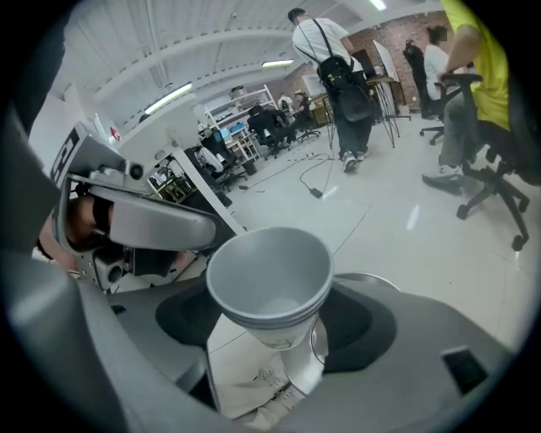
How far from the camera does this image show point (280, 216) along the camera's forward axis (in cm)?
98.7

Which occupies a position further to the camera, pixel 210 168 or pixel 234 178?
pixel 234 178

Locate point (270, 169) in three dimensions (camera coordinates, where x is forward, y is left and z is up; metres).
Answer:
(2.177, -0.017, 0.790)

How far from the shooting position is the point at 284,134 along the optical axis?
2843 millimetres

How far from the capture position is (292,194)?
1.17 metres

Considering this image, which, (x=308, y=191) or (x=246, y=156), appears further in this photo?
(x=246, y=156)

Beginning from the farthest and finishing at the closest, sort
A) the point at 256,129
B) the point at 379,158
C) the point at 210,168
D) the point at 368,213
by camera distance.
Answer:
the point at 256,129
the point at 210,168
the point at 379,158
the point at 368,213

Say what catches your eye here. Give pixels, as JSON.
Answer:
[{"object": "paper cups", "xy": [270, 283]}]

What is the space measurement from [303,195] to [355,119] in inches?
29.92

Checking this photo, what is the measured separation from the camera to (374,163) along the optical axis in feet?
3.02

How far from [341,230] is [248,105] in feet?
14.91

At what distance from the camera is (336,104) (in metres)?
0.77

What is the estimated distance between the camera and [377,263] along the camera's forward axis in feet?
1.35

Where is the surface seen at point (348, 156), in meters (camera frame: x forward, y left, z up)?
(0.884, -0.634, 0.464)

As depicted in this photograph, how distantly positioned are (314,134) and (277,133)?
45.23 inches

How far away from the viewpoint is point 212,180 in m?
1.57

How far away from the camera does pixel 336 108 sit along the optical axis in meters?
0.80

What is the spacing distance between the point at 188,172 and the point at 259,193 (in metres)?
1.06
